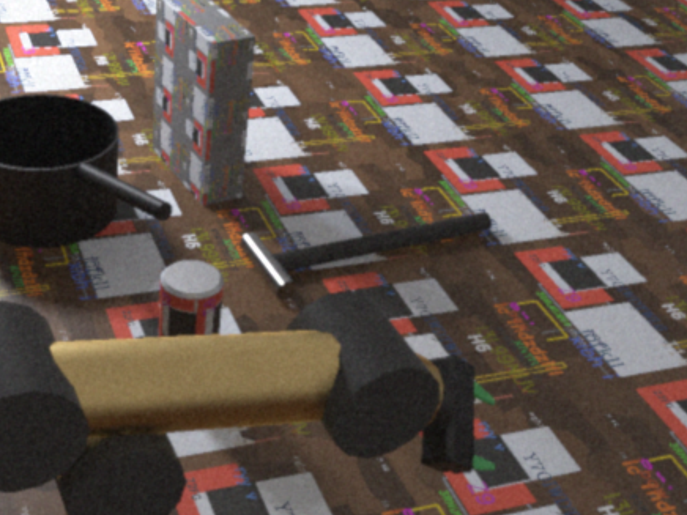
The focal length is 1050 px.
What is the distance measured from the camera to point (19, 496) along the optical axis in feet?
3.166

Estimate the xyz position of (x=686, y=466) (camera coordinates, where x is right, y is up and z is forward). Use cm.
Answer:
(35.5, -21.9, 112.9)

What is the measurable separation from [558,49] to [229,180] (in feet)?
2.776

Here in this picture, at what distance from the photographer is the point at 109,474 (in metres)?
0.729

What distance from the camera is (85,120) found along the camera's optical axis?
1.398m

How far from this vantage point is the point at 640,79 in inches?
76.29

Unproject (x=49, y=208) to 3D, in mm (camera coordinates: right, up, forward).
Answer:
(-359, 61, 1265)

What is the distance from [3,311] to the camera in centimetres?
71.5

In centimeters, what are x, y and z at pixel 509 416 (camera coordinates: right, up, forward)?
(17.9, -17.2, 115.6)

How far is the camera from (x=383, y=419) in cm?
80.5

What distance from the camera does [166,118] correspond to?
4.801 feet

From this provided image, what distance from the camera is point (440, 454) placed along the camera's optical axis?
90.5 cm

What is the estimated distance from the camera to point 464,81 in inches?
72.78
